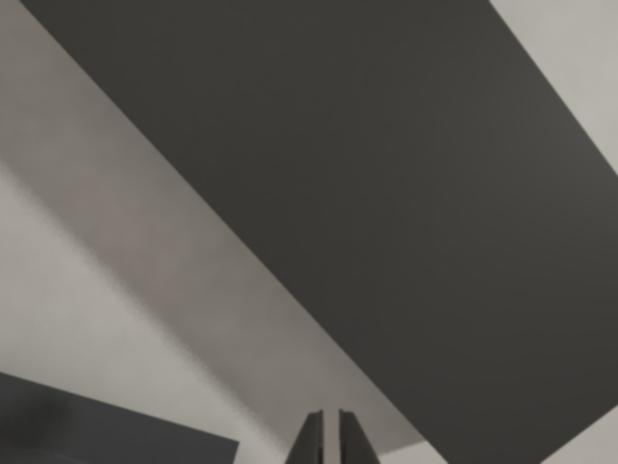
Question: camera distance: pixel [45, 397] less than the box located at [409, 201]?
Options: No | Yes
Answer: No

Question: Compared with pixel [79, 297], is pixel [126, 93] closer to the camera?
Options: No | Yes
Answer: Yes

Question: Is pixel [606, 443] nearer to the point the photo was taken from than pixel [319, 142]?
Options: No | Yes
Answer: No

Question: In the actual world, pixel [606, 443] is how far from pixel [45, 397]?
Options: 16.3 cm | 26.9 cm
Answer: 26.9 cm

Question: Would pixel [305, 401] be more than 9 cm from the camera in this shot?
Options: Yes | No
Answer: Yes

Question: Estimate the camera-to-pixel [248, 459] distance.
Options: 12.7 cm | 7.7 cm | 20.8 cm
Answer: 20.8 cm

